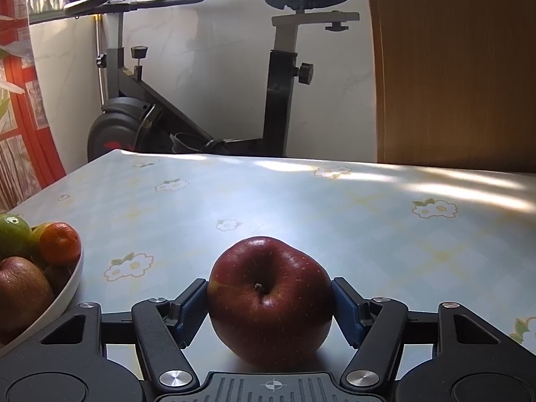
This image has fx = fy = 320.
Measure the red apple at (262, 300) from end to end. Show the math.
True size ≈ 5.7 cm
Endpoints: (210, 273), (327, 335)
Apparent size = sqrt((327 - 210)^2 + (335 - 273)^2) = 132 px
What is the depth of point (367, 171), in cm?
36.3
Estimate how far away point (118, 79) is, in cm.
90.1
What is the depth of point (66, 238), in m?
0.212
